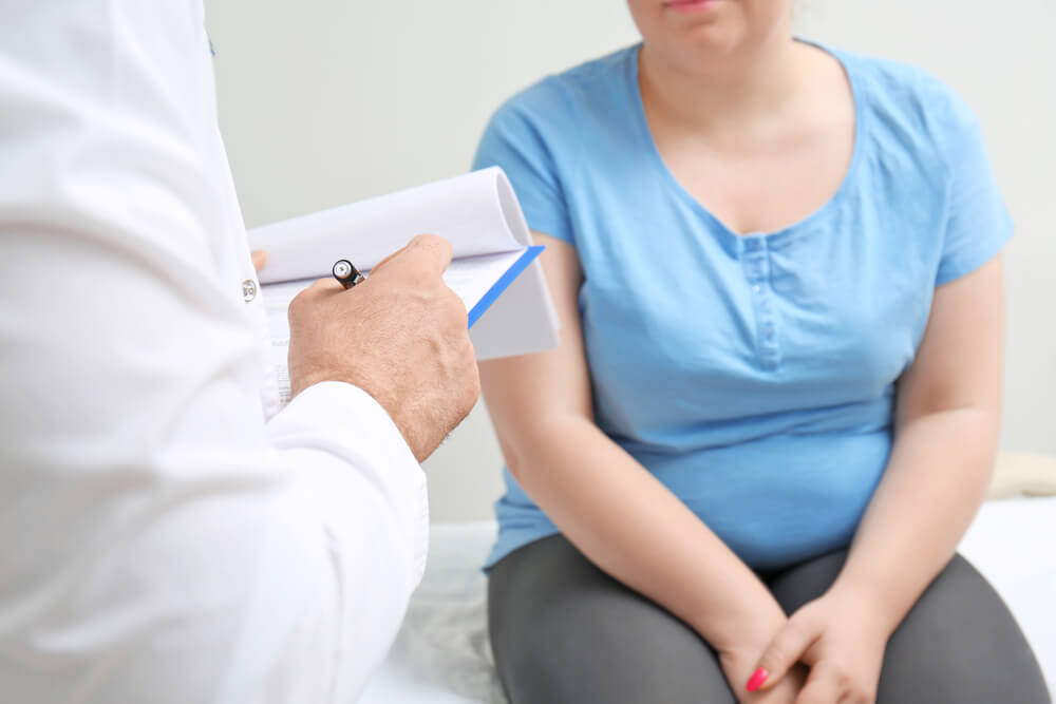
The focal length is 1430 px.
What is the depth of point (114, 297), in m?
0.736
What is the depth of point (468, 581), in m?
1.534
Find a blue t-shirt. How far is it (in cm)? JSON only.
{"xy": [757, 304], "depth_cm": 130.9}
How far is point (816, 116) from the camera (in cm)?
137.0
